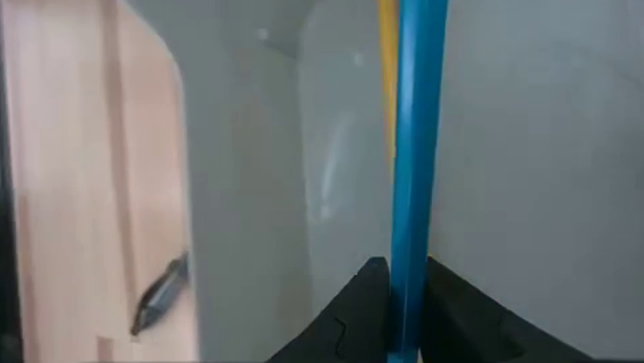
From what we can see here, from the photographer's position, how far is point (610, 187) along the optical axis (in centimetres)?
11.3

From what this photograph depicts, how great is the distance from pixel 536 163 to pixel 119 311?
0.23 metres

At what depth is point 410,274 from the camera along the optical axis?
82mm

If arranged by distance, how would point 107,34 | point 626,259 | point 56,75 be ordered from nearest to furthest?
point 626,259 < point 107,34 < point 56,75

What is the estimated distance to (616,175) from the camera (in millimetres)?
112

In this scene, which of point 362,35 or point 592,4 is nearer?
point 592,4

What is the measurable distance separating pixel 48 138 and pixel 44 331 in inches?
5.13

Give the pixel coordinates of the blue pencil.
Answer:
[414,155]

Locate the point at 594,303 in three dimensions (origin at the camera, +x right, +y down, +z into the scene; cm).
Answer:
(7.7, 3.5, 11.4)

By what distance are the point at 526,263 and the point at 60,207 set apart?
0.925ft

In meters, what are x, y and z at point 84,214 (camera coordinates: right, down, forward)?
(-0.143, 0.020, 0.273)

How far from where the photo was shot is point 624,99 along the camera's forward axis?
0.363ft

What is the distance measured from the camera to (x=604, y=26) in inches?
4.46

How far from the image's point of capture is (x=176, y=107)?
8.79 inches

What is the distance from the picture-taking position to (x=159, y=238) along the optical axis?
0.23 m

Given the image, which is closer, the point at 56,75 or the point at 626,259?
the point at 626,259

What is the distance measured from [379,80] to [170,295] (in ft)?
0.51

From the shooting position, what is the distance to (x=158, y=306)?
229 millimetres
